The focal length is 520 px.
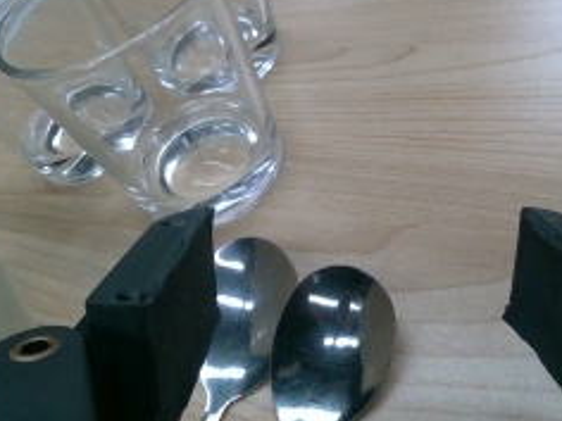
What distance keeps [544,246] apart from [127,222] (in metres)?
0.176

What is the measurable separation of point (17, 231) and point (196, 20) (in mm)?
148

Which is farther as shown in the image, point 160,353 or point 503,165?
point 503,165

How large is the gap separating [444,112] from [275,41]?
100 millimetres

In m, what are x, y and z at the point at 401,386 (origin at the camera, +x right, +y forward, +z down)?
(0.035, 0.147, 0.051)

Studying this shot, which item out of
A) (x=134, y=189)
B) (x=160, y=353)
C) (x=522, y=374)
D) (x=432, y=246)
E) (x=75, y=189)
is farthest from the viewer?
(x=75, y=189)

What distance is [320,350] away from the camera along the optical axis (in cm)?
14.5

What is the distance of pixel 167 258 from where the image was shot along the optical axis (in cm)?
8.4

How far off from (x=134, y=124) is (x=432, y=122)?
0.113m

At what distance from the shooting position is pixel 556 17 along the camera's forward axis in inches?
8.48

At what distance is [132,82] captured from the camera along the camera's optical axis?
14.8 cm

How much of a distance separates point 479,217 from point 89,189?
17.2cm

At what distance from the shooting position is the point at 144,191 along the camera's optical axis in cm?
19.6

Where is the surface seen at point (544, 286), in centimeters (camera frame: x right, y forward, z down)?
(4.5, 8.5, 1.3)

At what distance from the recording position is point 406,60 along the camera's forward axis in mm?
229

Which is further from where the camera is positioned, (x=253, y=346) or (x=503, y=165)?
(x=503, y=165)

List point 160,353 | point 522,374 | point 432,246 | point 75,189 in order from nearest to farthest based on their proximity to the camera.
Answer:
point 160,353 → point 522,374 → point 432,246 → point 75,189

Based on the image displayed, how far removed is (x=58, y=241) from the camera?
230mm

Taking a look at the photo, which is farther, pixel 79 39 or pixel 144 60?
pixel 79 39

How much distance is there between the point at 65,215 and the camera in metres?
0.238

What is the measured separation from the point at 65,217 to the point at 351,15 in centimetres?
16.9

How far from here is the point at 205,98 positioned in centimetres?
16.4

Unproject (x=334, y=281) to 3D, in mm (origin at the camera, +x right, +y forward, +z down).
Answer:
(16, 152, 21)
